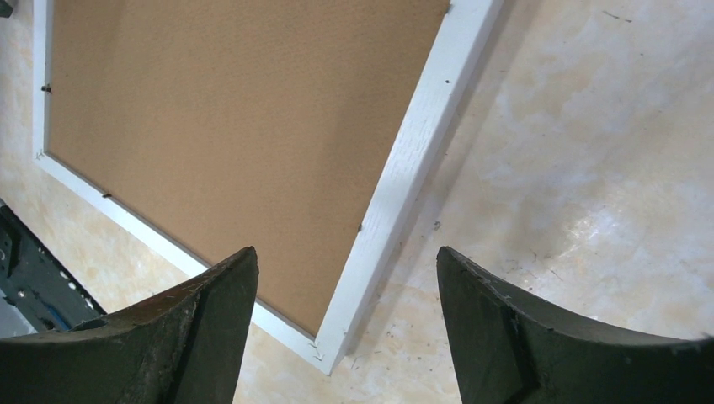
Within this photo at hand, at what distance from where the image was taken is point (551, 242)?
189mm

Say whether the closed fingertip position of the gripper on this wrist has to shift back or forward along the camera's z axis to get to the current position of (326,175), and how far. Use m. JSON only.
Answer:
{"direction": "forward", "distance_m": 0.066}

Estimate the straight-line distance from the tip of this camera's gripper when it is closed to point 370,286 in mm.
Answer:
76

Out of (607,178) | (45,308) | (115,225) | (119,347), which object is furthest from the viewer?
(45,308)

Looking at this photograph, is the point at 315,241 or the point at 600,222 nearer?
the point at 600,222

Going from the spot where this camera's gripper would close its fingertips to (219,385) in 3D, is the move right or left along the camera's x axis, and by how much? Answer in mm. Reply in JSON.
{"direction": "left", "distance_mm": 36}

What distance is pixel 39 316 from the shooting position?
17.29 inches

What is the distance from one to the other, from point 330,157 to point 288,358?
0.171 m

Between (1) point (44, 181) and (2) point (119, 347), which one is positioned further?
(1) point (44, 181)

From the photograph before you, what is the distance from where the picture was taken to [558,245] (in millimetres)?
187

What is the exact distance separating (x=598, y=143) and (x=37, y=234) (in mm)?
548

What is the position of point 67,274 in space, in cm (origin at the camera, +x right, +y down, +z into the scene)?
(-32.9, 8.0, 40.8)

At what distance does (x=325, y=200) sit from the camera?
8.60 inches

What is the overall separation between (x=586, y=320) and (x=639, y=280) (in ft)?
0.428

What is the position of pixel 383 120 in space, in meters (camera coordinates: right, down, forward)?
(0.014, -0.044, 0.193)

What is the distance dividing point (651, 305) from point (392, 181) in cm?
14.0

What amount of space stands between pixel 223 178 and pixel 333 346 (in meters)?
0.134

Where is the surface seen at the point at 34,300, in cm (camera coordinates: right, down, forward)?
(-39.1, 11.6, 43.6)

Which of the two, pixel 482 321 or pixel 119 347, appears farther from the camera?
pixel 482 321

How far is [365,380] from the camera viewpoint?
10.16 inches

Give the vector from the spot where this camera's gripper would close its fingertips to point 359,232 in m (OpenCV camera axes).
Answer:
(0.005, -0.005, 0.058)

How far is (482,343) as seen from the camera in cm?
9.7

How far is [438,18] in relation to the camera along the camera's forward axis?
0.171m

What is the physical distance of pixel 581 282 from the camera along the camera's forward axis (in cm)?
18.6

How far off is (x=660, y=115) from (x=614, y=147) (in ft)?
0.069

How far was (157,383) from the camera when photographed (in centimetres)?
7.2

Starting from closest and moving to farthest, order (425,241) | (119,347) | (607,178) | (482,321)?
(119,347) → (482,321) → (607,178) → (425,241)
